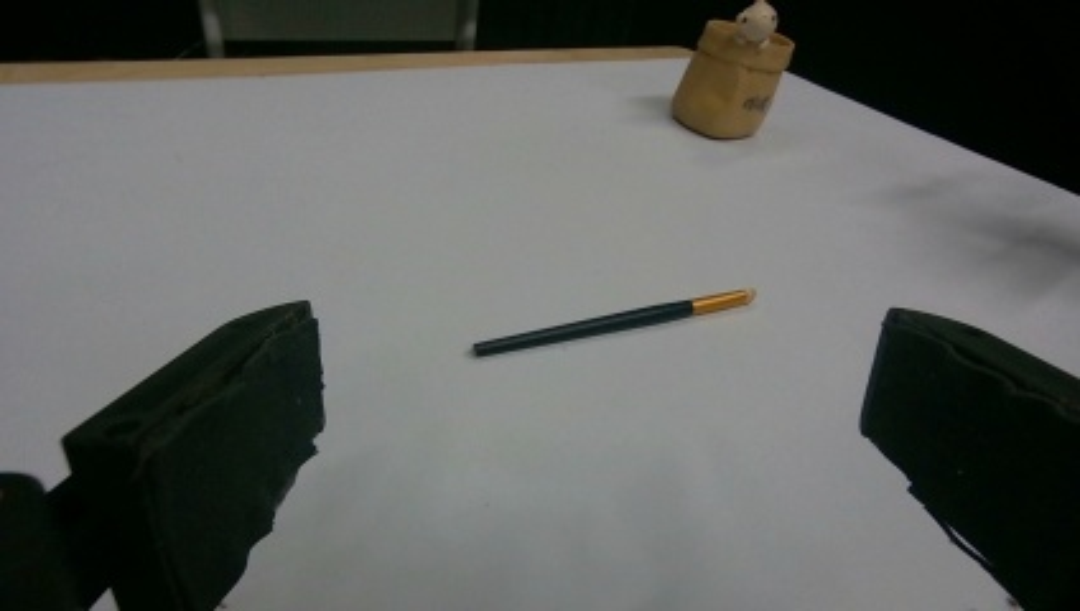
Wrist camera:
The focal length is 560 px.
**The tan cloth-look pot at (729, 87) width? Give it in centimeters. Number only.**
7.1

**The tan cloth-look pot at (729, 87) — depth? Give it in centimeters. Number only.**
43.8

